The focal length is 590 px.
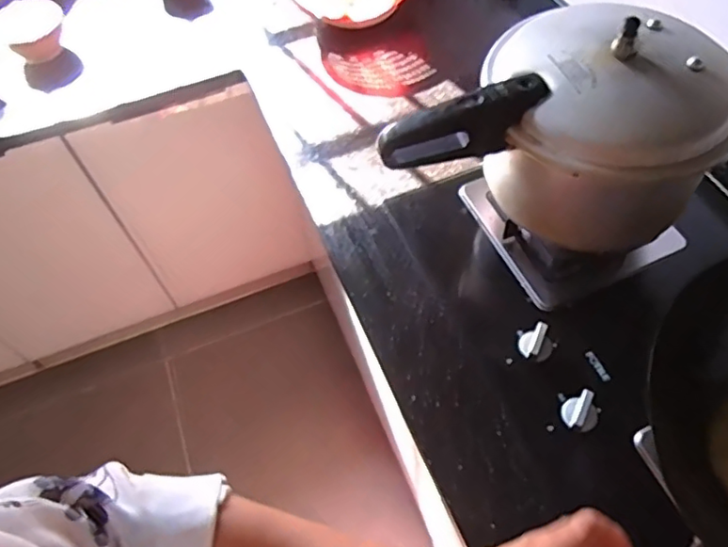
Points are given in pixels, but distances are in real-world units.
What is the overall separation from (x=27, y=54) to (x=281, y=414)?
3.478 ft

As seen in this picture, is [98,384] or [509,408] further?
[98,384]

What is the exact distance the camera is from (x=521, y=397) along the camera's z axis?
0.723 meters

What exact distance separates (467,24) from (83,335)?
4.345 ft

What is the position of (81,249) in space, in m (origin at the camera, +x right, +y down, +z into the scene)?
(-0.720, -0.065, 1.537)

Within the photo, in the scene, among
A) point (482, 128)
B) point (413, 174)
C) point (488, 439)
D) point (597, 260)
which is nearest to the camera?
point (482, 128)

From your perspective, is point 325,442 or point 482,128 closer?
point 482,128

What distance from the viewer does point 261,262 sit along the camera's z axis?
178.8cm

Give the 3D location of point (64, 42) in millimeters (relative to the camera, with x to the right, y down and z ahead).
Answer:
(-601, -466, 1194)

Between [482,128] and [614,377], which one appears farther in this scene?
[614,377]

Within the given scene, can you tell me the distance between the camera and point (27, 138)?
1086mm

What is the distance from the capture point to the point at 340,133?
1044mm

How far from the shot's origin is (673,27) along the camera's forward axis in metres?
0.650

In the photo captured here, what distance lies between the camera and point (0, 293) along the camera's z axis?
1.498m

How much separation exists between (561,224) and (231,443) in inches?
48.79

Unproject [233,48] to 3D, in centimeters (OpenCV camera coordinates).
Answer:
(-26.7, -46.4, 120.7)

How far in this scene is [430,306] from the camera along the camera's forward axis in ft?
2.632

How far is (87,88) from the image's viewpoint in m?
1.157

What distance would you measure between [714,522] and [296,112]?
0.887 m

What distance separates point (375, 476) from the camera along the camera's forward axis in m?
1.569

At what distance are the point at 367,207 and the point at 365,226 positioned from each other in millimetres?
38

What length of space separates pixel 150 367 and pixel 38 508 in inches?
60.20

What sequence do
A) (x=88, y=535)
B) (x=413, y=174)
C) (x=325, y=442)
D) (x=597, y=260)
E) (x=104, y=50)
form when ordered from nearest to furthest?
(x=88, y=535)
(x=597, y=260)
(x=413, y=174)
(x=104, y=50)
(x=325, y=442)
